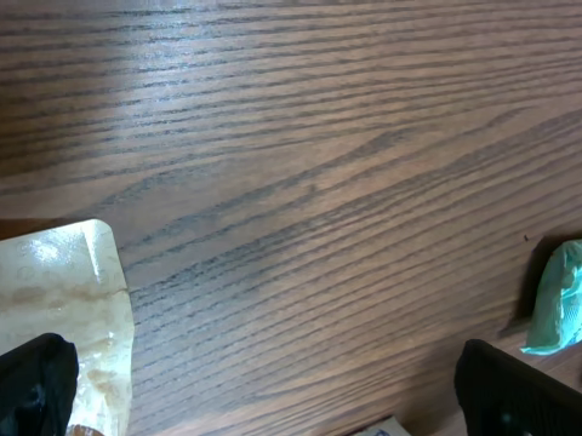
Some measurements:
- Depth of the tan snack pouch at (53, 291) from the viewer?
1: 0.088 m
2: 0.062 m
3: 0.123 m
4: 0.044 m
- 3
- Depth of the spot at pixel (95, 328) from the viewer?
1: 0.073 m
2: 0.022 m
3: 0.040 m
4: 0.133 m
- 4
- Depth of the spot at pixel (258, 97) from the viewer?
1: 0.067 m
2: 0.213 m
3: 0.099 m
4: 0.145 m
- 4
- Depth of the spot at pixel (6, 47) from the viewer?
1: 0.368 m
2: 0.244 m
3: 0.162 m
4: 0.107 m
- 4
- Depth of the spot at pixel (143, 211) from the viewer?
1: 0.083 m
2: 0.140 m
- 2
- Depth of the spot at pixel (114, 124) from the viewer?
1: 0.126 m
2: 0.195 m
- 1
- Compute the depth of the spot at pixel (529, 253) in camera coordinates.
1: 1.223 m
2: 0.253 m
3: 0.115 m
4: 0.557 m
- 2
